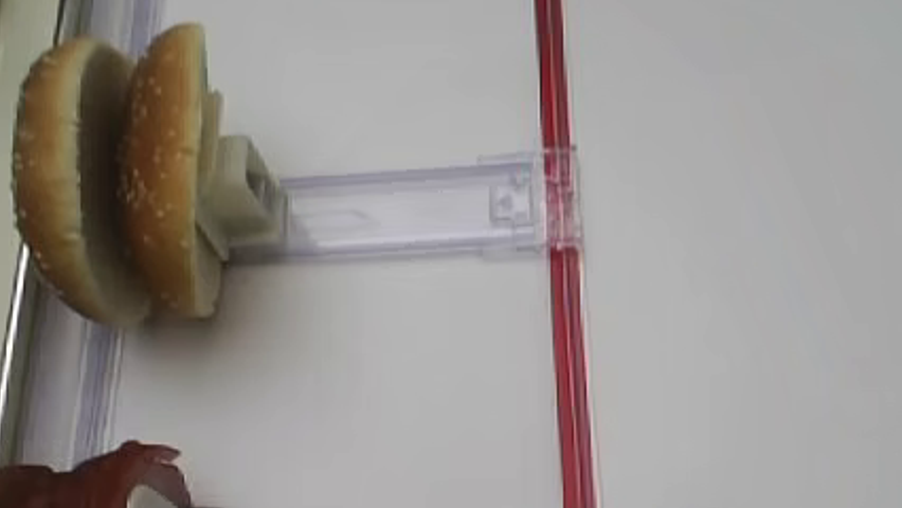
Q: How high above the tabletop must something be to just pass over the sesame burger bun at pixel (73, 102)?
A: 9.4 centimetres
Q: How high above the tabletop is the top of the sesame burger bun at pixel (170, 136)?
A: 8.4 centimetres
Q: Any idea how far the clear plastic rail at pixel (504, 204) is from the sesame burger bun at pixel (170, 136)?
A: 12.5 centimetres
